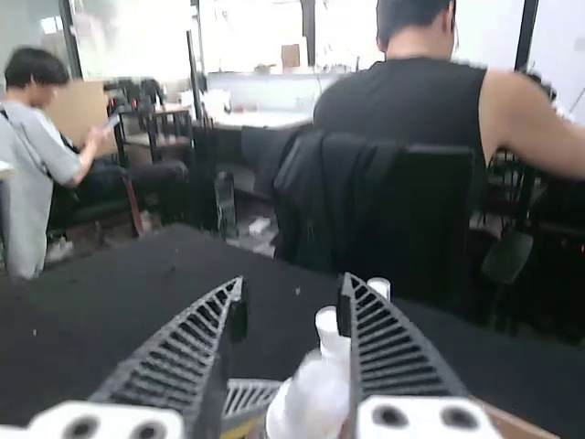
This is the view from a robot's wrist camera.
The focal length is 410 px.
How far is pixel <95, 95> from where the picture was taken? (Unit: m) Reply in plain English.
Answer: The camera's distance to pixel <95, 95> comes out to 2.544 meters.
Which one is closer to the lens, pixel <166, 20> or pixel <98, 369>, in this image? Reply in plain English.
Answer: In the comparison between pixel <166, 20> and pixel <98, 369>, the closer to the camera is pixel <98, 369>.
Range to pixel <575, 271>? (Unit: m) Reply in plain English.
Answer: Measured from the camera, pixel <575, 271> is 1.308 meters away.
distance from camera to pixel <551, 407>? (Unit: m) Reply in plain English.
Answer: The distance between the lens and pixel <551, 407> is 0.389 meters.
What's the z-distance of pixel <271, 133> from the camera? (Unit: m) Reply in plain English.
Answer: The depth at pixel <271, 133> is 0.821 meters.
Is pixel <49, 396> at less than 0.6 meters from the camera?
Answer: Yes
